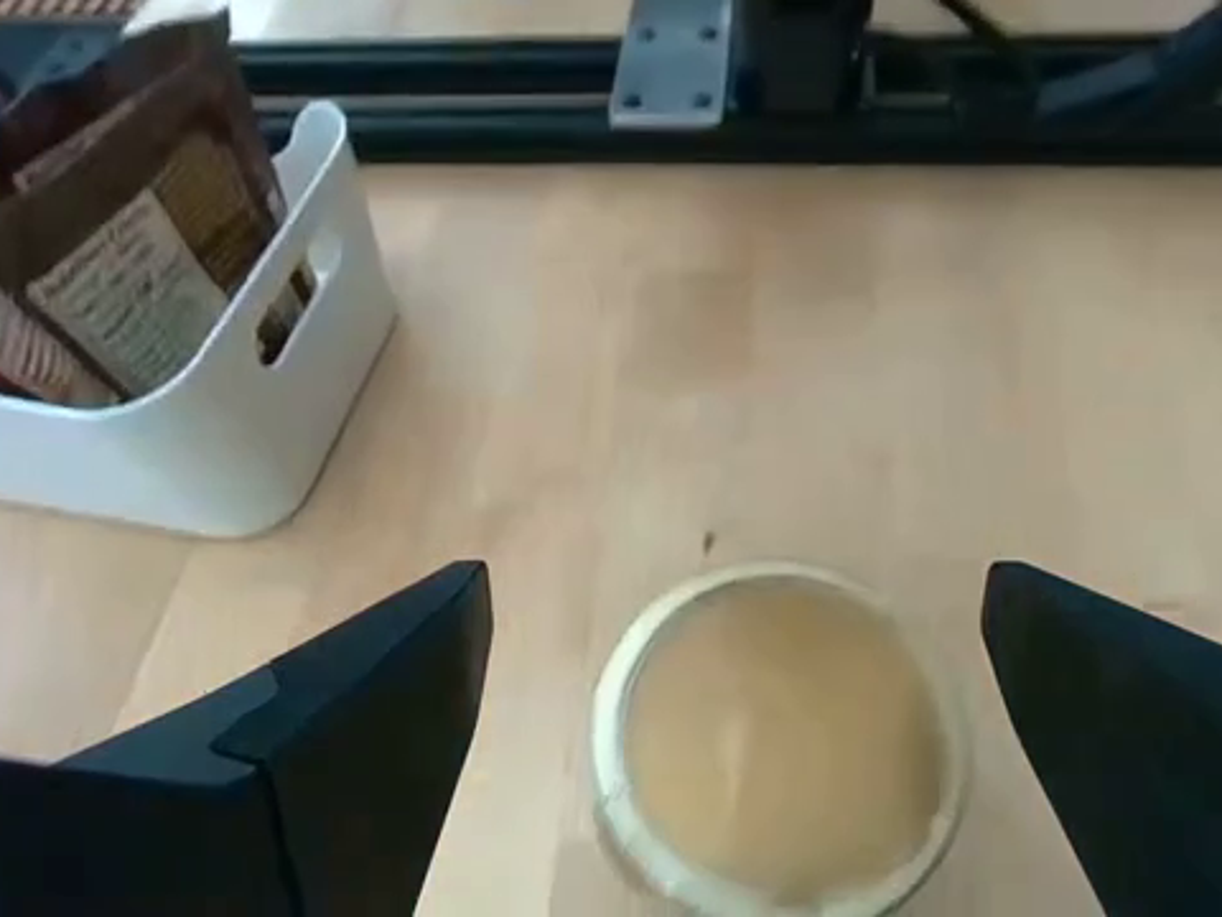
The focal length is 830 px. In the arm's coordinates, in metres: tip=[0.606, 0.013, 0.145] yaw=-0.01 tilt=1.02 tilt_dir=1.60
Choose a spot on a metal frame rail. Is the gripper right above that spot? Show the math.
Metal frame rail: pixel (861, 103)
Spot straight below the gripper: (735, 693)
Offset right in the picture ≈ 0.071 m
Offset up in the picture ≈ 0.296 m
Picture right, in the arm's axes = (cos(yaw), sin(yaw)) = (cos(-0.01), sin(-0.01)) = (1.000, -0.010)
Picture up, in the arm's axes = (-sin(yaw), cos(yaw)) = (0.010, 1.000)
Move = offset right × picture right + offset up × picture up = 0.071 × (1.000, -0.010) + 0.296 × (0.010, 1.000) = (0.074, 0.295) m
Goal = tip + move = (0.606, 0.013) + (0.074, 0.295) = (0.680, 0.308) m
Distance to move = √(0.074² + 0.295²) = 0.304 m
Lined up (within 0.02 m)? 0.304 ≥ 0.02, so no
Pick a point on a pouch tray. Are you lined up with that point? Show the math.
Pouch tray: pixel (143, 383)
Spot straight below the gripper: (735, 693)
Offset right in the picture ≈ -0.157 m
Offset up in the picture ≈ 0.103 m
Picture right, in the arm's axes = (cos(yaw), sin(yaw)) = (cos(-0.01), sin(-0.01)) = (1.000, -0.010)
Picture up, in the arm's axes = (-sin(yaw), cos(yaw)) = (0.010, 1.000)
Move = offset right × picture right + offset up × picture up = -0.157 × (1.000, -0.010) + 0.103 × (0.010, 1.000) = (-0.156, 0.105) m
Goal = tip + move = (0.606, 0.013) + (-0.156, 0.105) = (0.450, 0.118) m
Distance to move = √((-0.156)² + 0.105²) = 0.188 m
Lined up (within 0.02 m)? 0.188 ≥ 0.02, so no
